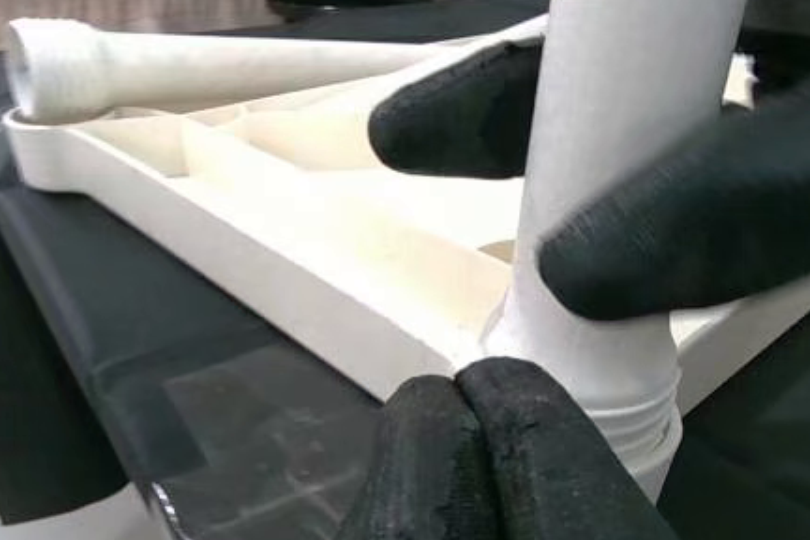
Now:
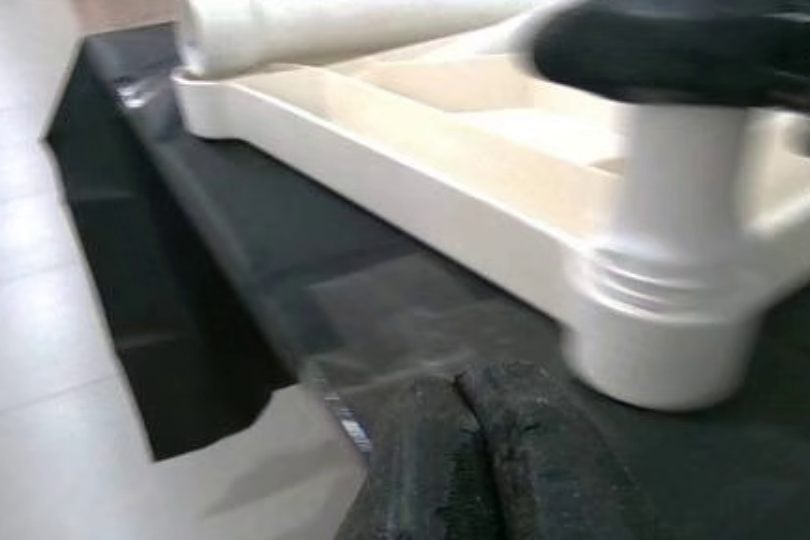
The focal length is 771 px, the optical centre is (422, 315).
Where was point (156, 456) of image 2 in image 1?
[5, 521]
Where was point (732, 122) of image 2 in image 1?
moved
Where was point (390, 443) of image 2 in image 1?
on the gripper
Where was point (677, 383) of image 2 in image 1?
hidden
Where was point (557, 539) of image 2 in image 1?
on the gripper
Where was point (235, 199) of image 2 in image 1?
[79, 266]
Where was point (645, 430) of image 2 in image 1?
out of view
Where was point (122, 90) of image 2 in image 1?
out of view
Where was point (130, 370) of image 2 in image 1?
out of view
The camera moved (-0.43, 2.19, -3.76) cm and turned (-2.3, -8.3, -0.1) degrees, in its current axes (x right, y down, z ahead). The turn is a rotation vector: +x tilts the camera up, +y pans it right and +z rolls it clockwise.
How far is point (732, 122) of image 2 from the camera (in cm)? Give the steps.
Same point in image 1: it moved, so can't triangulate
Depth ≈ 16.9 cm
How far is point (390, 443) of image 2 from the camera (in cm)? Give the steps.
Same point in image 1: it moves with the camera, so can't triangulate
Depth ≈ 8.0 cm
